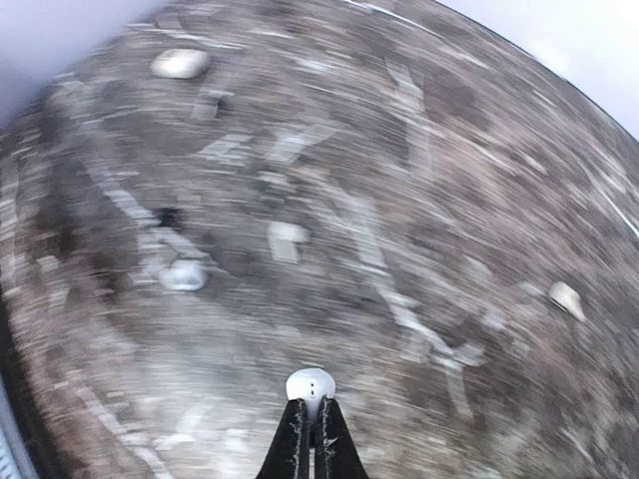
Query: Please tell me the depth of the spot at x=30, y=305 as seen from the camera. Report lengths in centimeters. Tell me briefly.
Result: The z-distance from the camera to the spot at x=30, y=305 is 28.7 cm.
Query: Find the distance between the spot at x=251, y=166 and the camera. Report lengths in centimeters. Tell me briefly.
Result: Seen from the camera, the spot at x=251, y=166 lies at a depth of 31.6 cm.
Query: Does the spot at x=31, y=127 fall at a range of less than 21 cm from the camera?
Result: No.
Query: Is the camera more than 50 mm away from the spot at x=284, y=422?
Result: Yes.
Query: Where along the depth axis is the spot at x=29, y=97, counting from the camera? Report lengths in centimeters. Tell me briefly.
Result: Measured from the camera, the spot at x=29, y=97 is 45.4 cm away.
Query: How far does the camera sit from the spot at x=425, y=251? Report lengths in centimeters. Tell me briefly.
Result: The depth of the spot at x=425, y=251 is 26.3 cm.
